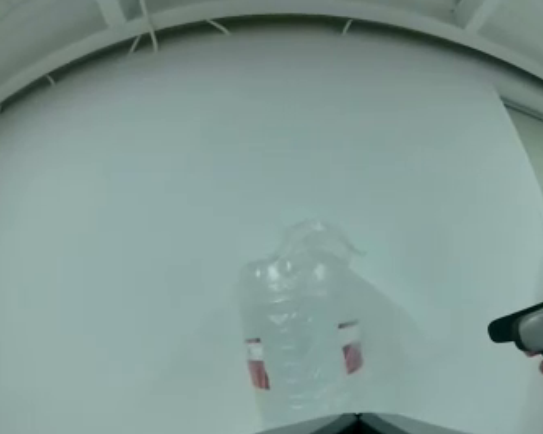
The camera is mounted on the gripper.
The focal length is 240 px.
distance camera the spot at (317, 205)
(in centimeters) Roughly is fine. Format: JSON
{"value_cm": 91}
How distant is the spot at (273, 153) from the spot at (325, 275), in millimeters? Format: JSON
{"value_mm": 670}
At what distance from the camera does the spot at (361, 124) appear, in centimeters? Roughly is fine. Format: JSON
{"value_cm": 105}
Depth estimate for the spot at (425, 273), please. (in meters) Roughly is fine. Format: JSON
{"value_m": 0.76}
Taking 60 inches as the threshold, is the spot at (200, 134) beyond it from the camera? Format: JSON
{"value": false}
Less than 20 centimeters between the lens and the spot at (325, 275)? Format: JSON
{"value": false}
